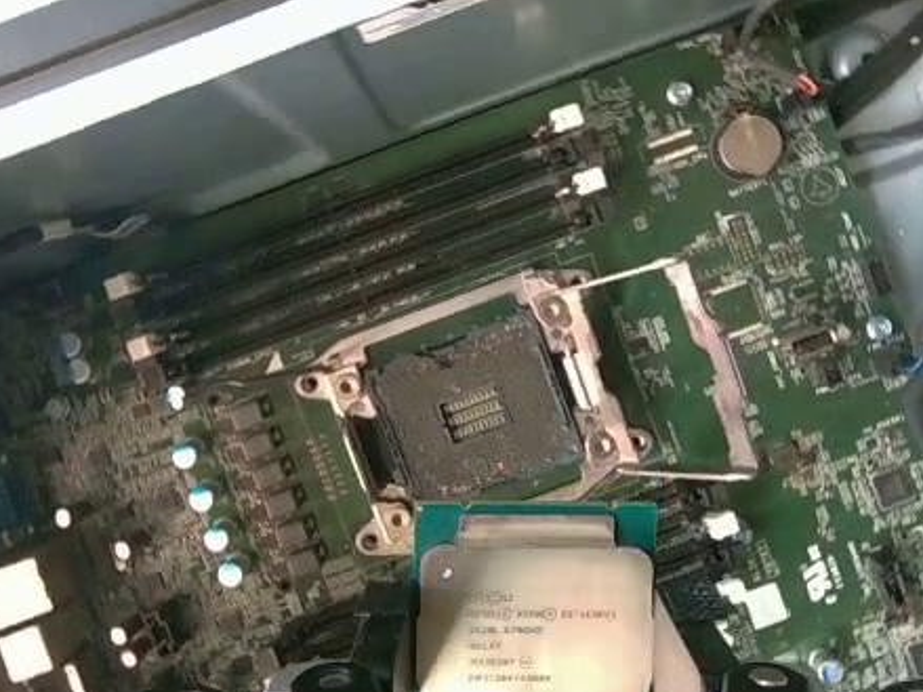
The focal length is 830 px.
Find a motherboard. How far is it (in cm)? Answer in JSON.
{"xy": [606, 287], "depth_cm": 27.6}
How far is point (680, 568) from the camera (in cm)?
27.3
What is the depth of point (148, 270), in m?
0.274
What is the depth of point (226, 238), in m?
0.276
